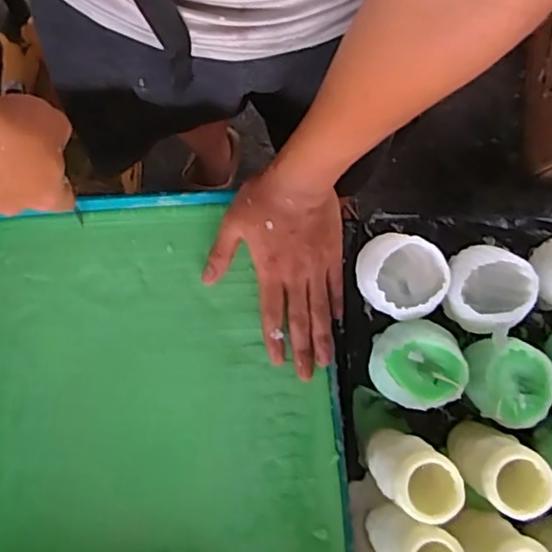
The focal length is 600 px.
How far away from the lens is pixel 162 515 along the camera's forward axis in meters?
0.548

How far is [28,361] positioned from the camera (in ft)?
1.765

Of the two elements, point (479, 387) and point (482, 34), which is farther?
point (479, 387)

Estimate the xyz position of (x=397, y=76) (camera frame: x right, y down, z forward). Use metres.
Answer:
(0.073, -0.123, 0.365)

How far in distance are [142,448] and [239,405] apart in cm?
9.3

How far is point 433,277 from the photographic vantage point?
0.554 meters

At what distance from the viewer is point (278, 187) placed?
0.521 metres

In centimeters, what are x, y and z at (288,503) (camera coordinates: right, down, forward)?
(0.7, 19.6, 56.4)

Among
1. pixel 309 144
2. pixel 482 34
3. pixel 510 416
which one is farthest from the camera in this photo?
pixel 510 416

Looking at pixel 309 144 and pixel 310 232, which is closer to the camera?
pixel 309 144

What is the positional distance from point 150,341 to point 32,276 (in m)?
0.125

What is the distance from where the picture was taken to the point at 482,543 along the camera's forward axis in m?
0.515

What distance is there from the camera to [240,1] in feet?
1.342

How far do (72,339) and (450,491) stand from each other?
335mm

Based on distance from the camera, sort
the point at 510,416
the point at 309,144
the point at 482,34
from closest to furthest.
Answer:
the point at 482,34 → the point at 309,144 → the point at 510,416

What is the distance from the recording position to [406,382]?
530mm

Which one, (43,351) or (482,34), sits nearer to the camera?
(482,34)

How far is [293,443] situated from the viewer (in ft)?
1.866

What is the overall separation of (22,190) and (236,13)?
0.199 metres

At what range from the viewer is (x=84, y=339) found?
544 millimetres

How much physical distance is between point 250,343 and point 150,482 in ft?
0.488

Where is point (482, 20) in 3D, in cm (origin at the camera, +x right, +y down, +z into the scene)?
(10.8, -13.7, 31.7)

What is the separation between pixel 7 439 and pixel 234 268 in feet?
0.815
